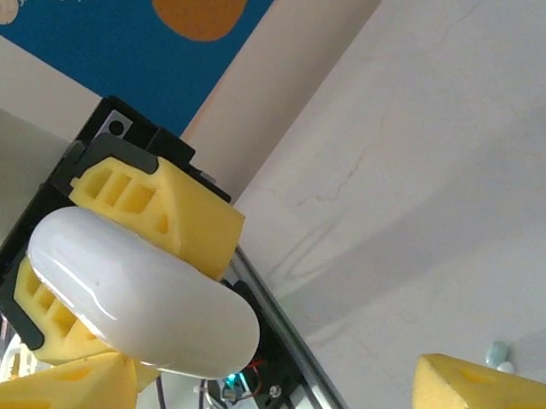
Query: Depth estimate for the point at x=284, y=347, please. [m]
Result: It's about 0.540 meters away.
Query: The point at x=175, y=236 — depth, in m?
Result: Estimated at 0.113 meters.
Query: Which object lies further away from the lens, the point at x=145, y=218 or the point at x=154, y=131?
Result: I think the point at x=154, y=131.
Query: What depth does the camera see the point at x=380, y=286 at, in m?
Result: Roughly 0.483 meters.
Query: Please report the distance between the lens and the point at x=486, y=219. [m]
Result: It's roughly 0.429 meters from the lens.
